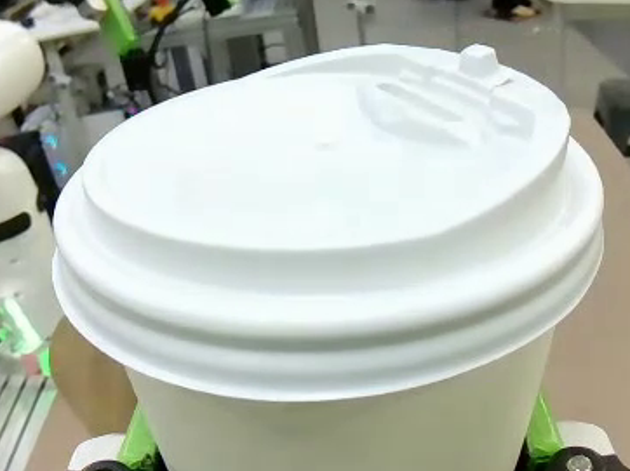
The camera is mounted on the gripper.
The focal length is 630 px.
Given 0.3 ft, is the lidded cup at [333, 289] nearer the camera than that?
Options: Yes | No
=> Yes
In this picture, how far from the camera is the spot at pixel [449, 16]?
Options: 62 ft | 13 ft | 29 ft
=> 13 ft
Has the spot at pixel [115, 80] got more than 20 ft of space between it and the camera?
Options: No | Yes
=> No
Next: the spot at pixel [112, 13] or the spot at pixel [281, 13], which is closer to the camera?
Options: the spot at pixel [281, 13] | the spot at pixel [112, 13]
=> the spot at pixel [112, 13]
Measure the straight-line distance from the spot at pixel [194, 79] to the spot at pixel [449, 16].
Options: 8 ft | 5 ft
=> 8 ft
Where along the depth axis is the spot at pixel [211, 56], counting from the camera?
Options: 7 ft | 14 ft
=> 7 ft
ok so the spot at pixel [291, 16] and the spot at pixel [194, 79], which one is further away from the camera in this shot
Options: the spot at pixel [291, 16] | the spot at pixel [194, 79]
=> the spot at pixel [194, 79]
